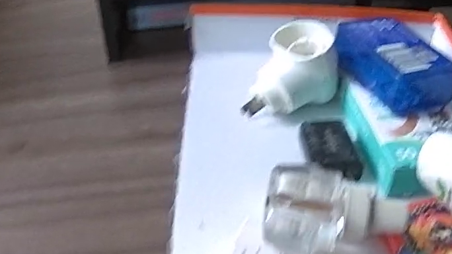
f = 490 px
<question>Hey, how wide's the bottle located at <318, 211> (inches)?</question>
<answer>roughly 1.6 in</answer>
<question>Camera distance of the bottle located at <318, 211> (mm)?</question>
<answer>roughly 254 mm</answer>
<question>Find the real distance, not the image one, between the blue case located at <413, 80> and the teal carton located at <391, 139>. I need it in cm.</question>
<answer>roughly 4.5 cm</answer>
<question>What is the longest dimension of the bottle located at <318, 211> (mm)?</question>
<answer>roughly 75 mm</answer>
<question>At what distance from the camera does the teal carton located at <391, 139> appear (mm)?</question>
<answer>roughly 325 mm</answer>
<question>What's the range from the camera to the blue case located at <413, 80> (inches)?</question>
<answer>roughly 12.8 in</answer>
